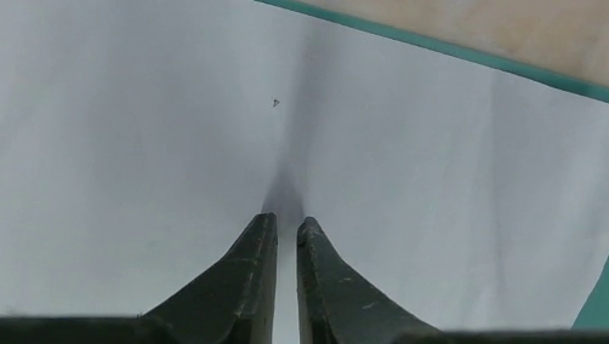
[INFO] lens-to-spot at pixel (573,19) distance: 15 centimetres.
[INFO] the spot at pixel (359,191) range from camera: 16 centimetres.
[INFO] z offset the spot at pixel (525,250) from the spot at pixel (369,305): 9 centimetres.
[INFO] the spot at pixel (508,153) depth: 16 centimetres.
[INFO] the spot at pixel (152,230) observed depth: 15 centimetres.
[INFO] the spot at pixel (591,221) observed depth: 17 centimetres.
